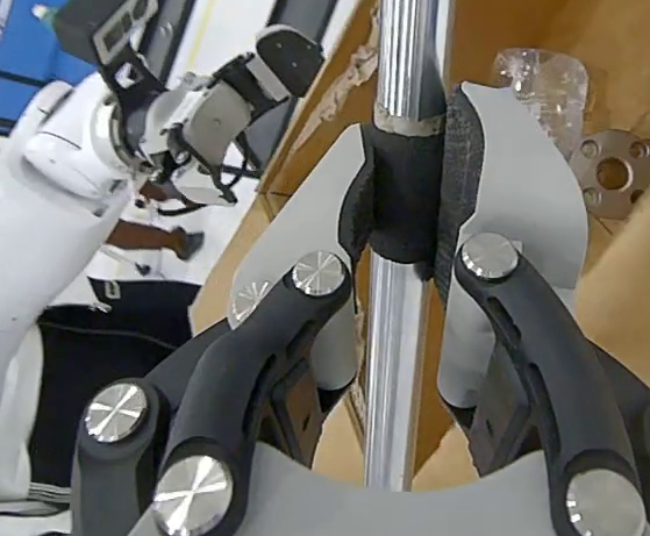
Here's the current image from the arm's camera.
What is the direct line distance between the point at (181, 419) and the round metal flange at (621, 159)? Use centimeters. 32.2cm
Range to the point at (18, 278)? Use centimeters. 53.3cm
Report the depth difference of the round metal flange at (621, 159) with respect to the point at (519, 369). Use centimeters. 24.2cm
